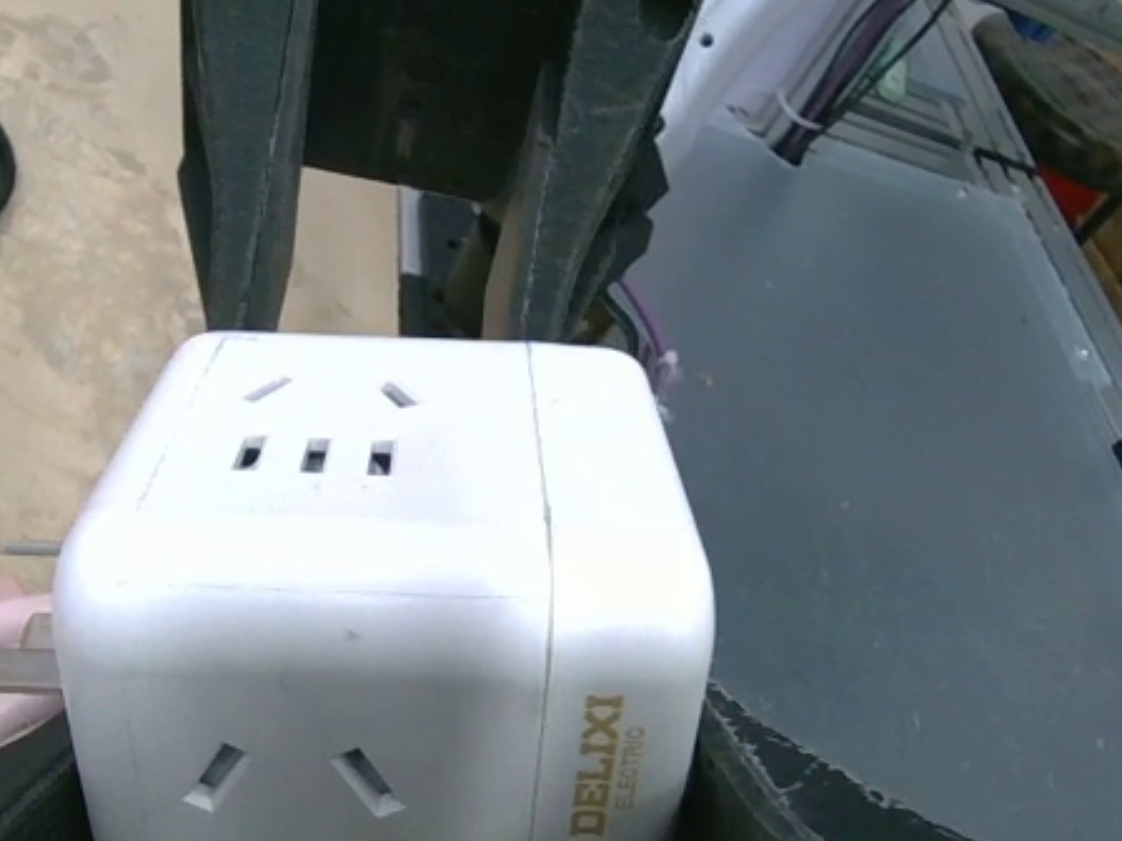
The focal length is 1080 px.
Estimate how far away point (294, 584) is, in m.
0.090
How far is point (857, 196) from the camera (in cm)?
80.1
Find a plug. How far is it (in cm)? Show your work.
Pixel: (389, 621)
Endpoints: (56, 647), (705, 672)
Apparent span = √((705 - 56)² + (672 - 647)²) = 649 px
Physical span ≈ 5.6 cm
Depth = focal length · physical span / apparent span = 1080 · 5.6 / 649 = 9.3 cm
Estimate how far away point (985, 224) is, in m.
0.860
